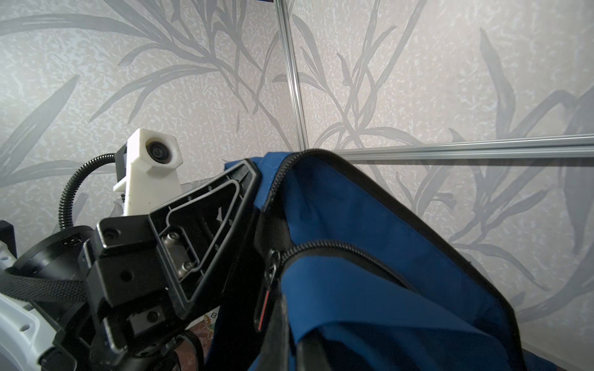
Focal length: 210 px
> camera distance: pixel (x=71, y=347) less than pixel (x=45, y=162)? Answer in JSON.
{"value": true}
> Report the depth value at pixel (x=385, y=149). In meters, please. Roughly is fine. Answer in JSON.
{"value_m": 0.57}
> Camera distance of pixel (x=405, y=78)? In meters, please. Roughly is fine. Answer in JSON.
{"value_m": 0.51}
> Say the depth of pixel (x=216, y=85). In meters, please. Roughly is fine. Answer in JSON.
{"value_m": 0.69}
